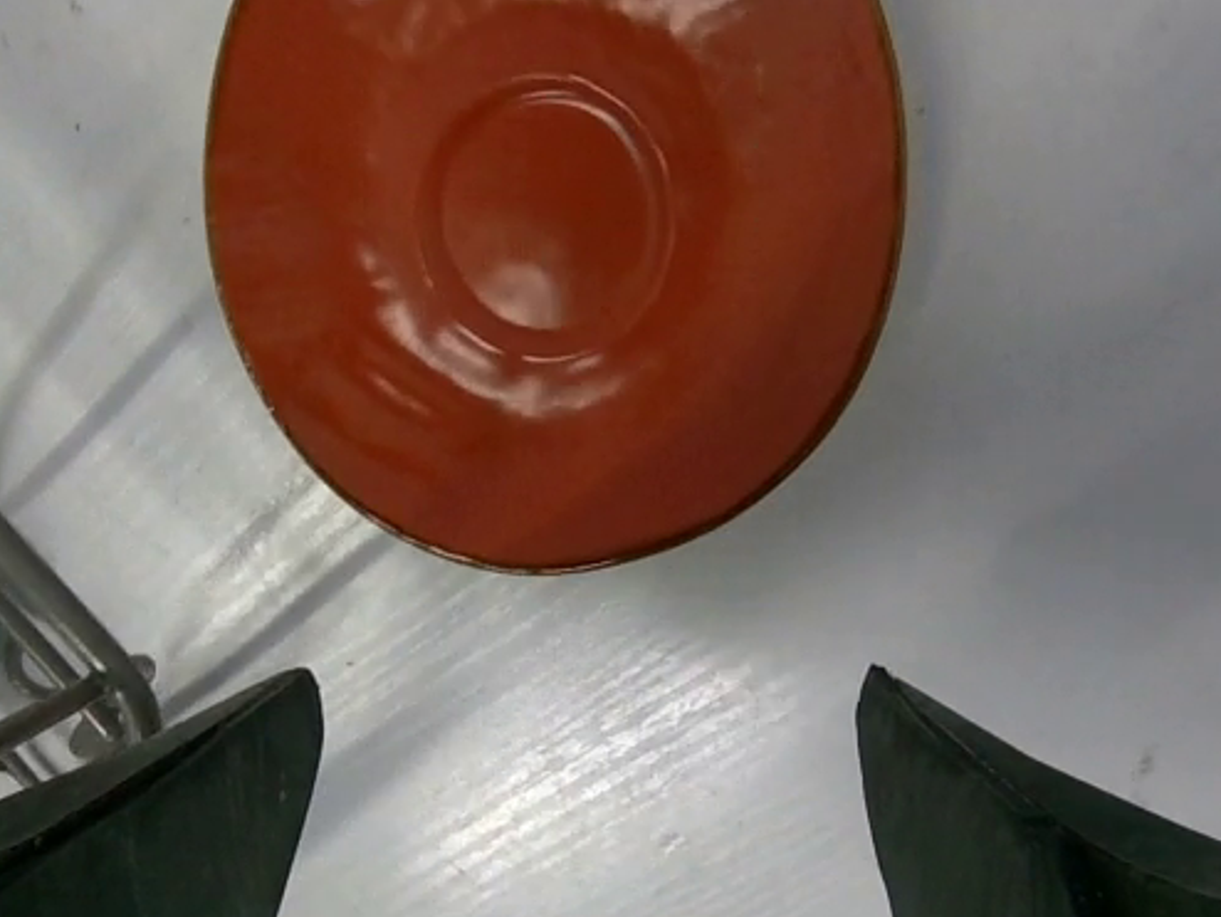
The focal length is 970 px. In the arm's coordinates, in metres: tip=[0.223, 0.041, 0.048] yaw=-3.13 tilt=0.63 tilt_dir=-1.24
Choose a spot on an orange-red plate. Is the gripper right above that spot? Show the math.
Orange-red plate: at (552, 263)
Going straight down, the gripper lands at: (646, 610)
Offset right in the image ~ -0.014 m
Offset up in the image ~ 0.065 m
Image right, in the arm's axes = (cos(yaw), sin(yaw)) = (cos(-3.13), sin(-3.13)) = (-1.000, -0.012)
Image up, in the arm's axes = (-sin(yaw), cos(yaw)) = (0.012, -1.000)
Move = offset right * image right + offset up * image up = -0.014 * (-1.000, -0.012) + 0.065 * (0.012, -1.000) = (0.015, -0.065) m
Goal = tip + move = (0.223, 0.041) + (0.015, -0.065) = (0.238, -0.024) m
Distance to move = sqrt(0.015**2 + (-0.065)**2) = 0.067 m
Lined up (within 0.02 m)? 0.067 >= 0.02, so no
